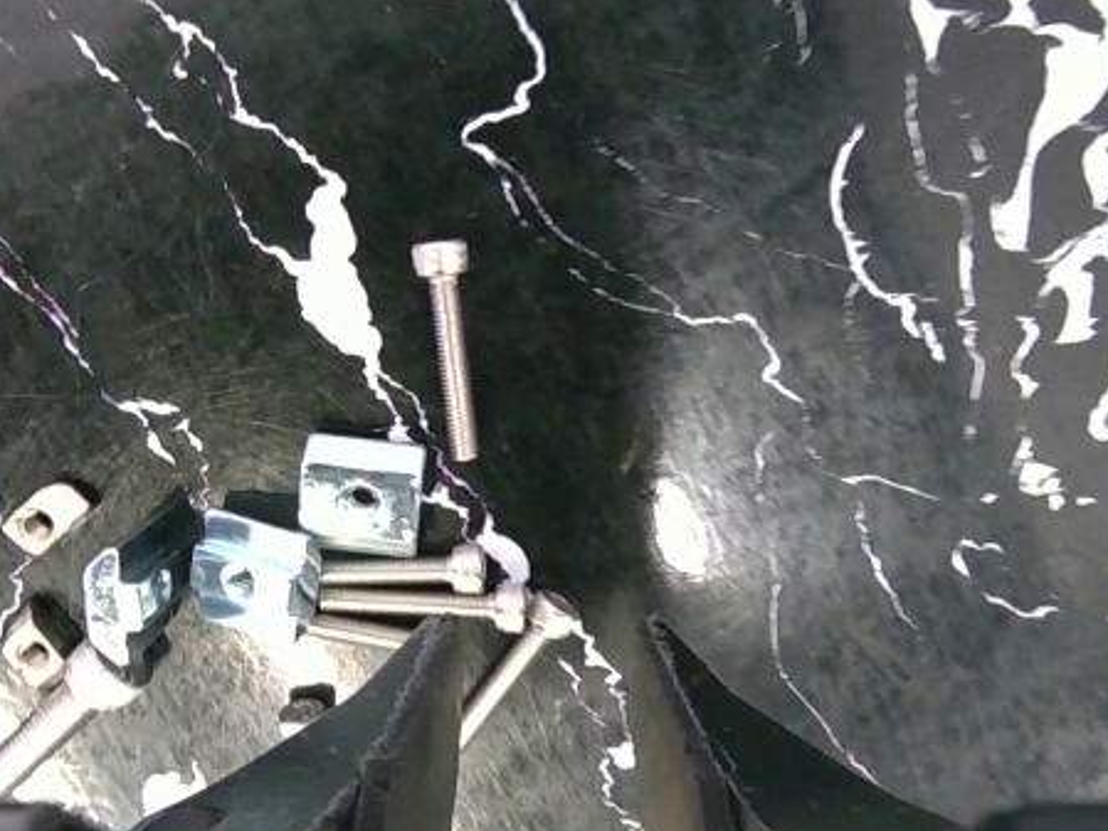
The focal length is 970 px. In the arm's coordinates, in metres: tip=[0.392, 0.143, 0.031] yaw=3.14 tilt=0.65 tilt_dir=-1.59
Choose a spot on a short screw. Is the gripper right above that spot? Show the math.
Short screw: at (460, 570)
Where the gripper would land: (543, 610)
Gap right in the picture ≈ -0.013 m
Gap up in the picture ≈ 0.008 m
Picture right, in the arm's axes = (cos(yaw), sin(yaw)) = (cos(3.14), sin(3.14)) = (-1.000, 0.002)
Picture up, in the arm's axes = (-sin(yaw), cos(yaw)) = (-0.002, -1.000)
Move = gap right × picture right + gap up × picture up = -0.013 × (-1.000, 0.002) + 0.008 × (-0.002, -1.000) = (0.013, -0.008) m
Goal = tip + move = (0.392, 0.143) + (0.013, -0.008) = (0.405, 0.135) m
Distance to move = √(0.013² + (-0.008)²) = 0.015 m
Lined up (within 0.02 m)? 0.015 < 0.02, so yes
